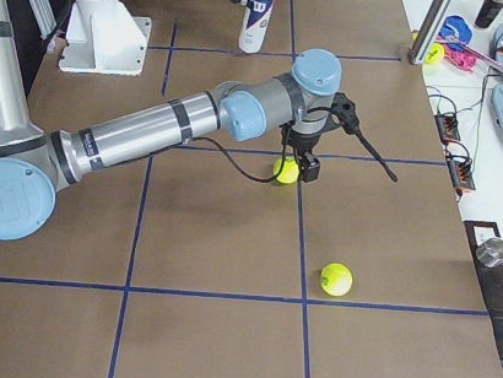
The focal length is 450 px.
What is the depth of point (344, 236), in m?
1.095
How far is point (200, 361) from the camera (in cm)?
93.3
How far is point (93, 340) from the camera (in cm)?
95.7
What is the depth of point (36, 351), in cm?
94.6
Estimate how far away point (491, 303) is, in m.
1.024
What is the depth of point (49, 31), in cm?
142.2
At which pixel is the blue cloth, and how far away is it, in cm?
(455, 31), 167.2 cm
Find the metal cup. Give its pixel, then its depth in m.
(490, 253), 1.079 m
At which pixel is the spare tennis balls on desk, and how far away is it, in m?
(434, 55), 1.551 m
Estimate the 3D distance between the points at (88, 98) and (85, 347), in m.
0.712
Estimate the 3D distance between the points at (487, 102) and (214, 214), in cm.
101.0
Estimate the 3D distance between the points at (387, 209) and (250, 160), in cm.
36.8
